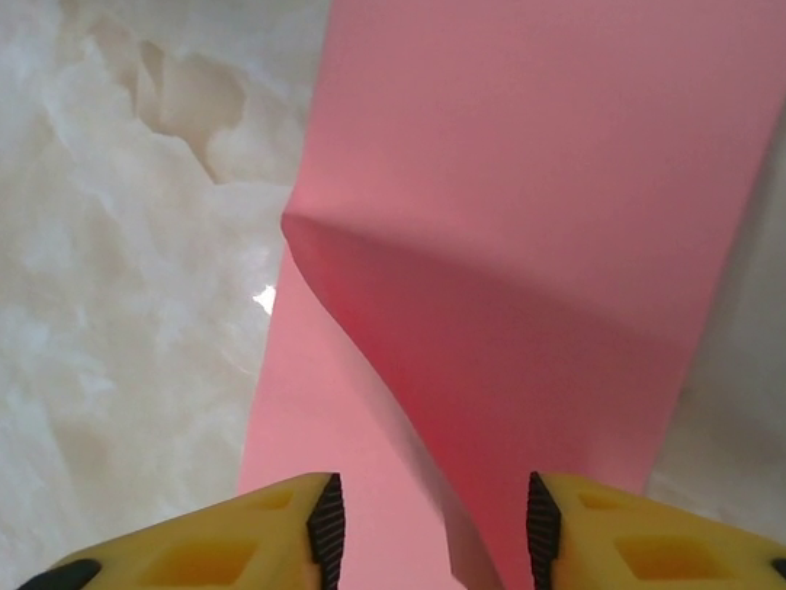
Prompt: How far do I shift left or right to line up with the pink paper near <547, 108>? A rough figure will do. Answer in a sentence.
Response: The lateral move that lines the hand up with the pink paper near <547, 108> is 1 in to the right.

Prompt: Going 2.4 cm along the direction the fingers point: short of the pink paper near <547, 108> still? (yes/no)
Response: Yes

